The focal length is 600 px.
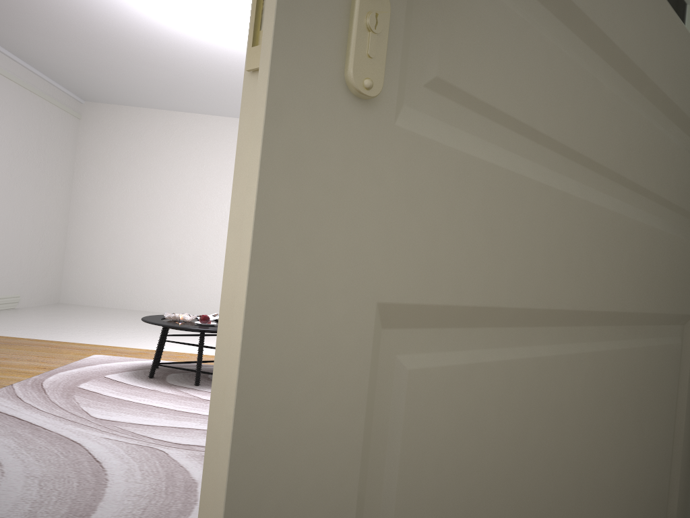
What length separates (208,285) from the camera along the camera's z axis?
953 cm

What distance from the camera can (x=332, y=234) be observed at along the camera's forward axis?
1.23 ft

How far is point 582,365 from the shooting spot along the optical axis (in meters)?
0.71

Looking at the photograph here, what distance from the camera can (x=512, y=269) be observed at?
55 cm

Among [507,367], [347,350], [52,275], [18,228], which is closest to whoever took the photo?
[347,350]

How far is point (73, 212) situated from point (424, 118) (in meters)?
10.2

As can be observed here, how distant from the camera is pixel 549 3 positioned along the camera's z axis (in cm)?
59

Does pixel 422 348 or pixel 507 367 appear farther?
pixel 507 367

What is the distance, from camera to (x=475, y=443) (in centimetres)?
53

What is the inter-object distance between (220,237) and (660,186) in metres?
9.11

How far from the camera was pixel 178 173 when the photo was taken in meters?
9.53

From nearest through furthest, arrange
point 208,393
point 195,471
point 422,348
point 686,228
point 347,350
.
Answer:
1. point 347,350
2. point 422,348
3. point 686,228
4. point 195,471
5. point 208,393

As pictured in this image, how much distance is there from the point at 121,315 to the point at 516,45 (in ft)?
28.9

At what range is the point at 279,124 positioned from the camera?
339mm

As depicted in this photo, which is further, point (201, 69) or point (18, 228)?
point (18, 228)

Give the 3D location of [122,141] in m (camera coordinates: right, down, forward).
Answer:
(-3.91, -1.88, 9.49)

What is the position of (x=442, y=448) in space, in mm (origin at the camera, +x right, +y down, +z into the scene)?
(61, 156, 493)

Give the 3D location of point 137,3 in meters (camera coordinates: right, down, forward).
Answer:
(-2.12, -2.34, 5.46)

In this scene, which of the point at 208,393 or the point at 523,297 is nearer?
the point at 523,297

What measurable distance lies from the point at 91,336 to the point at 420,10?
670 centimetres

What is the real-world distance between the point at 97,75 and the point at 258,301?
28.7ft

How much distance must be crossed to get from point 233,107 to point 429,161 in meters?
9.01

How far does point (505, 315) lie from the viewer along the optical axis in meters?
0.56
